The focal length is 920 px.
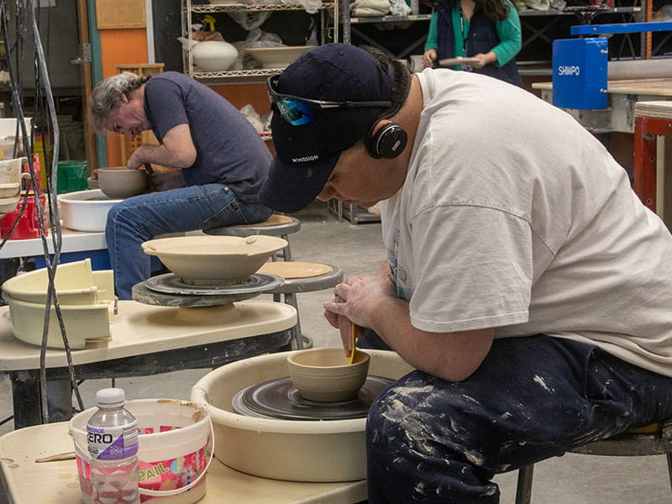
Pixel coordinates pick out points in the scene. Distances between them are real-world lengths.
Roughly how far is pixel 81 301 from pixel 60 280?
209 mm

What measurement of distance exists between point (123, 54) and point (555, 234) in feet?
20.1

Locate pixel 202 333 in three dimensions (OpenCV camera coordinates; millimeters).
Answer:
(-314, 191, 2165)

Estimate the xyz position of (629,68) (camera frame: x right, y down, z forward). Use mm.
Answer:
(1603, -1002, 5013)

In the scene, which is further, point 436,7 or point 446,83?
point 436,7

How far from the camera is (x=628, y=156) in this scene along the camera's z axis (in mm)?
6676

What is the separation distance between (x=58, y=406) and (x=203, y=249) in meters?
0.51

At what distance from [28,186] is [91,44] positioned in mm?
4733

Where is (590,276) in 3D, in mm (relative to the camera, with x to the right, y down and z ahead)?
(431, 42, 1558)

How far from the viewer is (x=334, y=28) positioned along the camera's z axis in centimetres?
693

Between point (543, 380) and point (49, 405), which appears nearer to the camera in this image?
point (543, 380)

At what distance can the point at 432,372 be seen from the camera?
1.50 metres

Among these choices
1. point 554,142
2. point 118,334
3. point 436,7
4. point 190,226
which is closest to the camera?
point 554,142

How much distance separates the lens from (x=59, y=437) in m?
1.71

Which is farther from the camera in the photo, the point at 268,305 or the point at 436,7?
the point at 436,7

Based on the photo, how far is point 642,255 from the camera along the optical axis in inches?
63.0

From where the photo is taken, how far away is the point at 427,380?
1.52 meters

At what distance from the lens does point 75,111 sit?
31.9 ft

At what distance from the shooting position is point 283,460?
58.6 inches

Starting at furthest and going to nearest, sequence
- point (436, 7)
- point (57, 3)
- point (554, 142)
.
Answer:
1. point (57, 3)
2. point (436, 7)
3. point (554, 142)

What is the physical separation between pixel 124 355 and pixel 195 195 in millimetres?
2050

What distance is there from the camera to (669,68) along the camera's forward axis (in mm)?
5086

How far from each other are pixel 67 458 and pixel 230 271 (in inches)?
29.6
